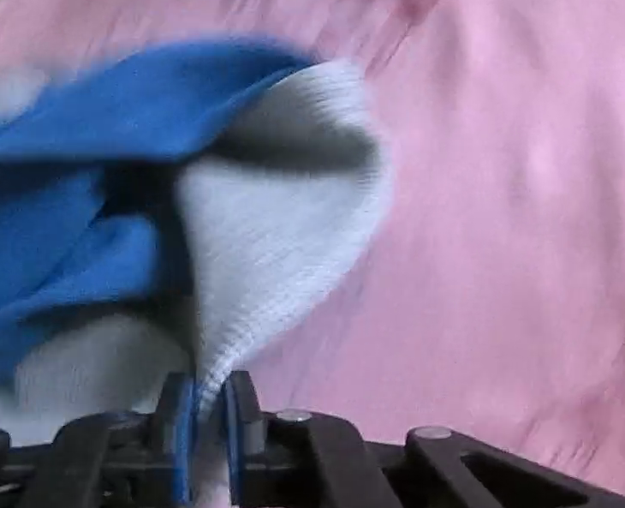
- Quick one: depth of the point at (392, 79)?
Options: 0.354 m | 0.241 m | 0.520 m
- 0.241 m
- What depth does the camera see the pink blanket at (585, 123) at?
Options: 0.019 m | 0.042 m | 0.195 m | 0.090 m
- 0.195 m
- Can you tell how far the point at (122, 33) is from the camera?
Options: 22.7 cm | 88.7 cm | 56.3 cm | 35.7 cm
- 35.7 cm
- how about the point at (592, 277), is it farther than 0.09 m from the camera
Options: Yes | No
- Yes
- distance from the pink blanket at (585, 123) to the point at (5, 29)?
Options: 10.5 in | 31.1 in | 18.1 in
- 18.1 in
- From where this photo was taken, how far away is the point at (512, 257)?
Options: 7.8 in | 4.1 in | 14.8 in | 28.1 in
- 7.8 in
